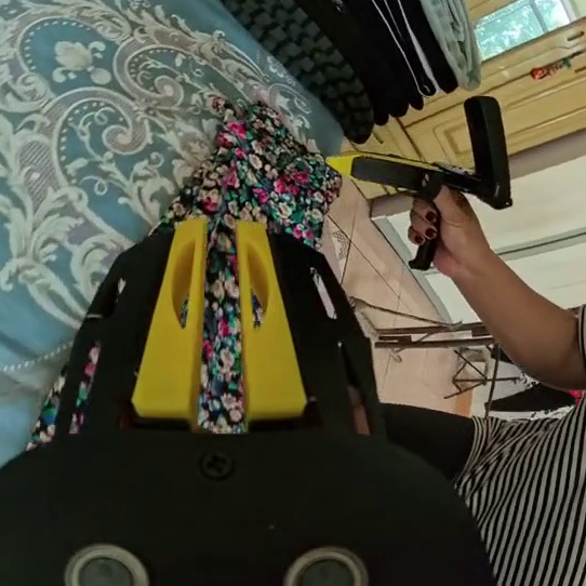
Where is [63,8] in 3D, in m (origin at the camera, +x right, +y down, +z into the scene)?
(-0.232, -0.303, 0.162)

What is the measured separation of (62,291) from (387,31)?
57.7cm

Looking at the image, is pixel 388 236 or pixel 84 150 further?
pixel 388 236

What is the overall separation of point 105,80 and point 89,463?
32.9cm

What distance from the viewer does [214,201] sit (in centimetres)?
28.3

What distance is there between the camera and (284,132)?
0.382 metres

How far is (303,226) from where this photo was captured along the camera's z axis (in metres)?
0.381

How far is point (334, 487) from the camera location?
2.11 inches

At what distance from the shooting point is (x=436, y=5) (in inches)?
12.48

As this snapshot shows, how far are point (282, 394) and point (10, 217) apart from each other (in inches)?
9.52

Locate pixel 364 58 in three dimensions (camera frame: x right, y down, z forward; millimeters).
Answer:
(145, -379, 415)

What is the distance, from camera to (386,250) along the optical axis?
2122 millimetres

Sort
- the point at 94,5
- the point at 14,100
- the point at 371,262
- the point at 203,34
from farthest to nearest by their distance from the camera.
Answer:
the point at 371,262 → the point at 203,34 → the point at 94,5 → the point at 14,100

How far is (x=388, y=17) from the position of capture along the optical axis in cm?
35.1

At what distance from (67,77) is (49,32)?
65 millimetres

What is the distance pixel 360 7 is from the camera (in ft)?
1.118

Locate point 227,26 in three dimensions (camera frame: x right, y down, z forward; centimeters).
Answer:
(-7.8, -40.2, 34.0)

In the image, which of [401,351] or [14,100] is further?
[401,351]

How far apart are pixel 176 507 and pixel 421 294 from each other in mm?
2822

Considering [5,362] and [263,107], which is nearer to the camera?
[5,362]

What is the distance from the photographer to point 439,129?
133.0cm

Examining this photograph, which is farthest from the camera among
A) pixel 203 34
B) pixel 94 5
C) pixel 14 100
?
pixel 203 34

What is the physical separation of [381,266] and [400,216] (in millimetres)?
351
